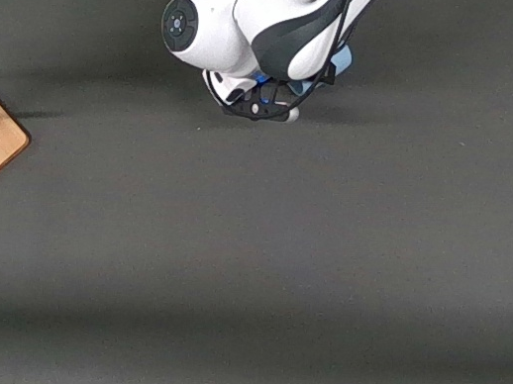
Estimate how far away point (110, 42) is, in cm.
117.1
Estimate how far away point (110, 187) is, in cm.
107.5
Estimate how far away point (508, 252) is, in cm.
101.0
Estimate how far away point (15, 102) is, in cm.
113.5
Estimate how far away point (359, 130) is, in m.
1.092
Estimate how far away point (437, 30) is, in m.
1.151
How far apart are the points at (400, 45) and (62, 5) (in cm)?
62.5
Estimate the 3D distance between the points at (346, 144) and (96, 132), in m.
0.428
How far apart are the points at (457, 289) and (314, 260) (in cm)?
22.3
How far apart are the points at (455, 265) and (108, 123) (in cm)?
62.0
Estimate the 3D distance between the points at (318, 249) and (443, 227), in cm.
20.2
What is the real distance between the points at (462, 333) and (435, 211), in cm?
18.7
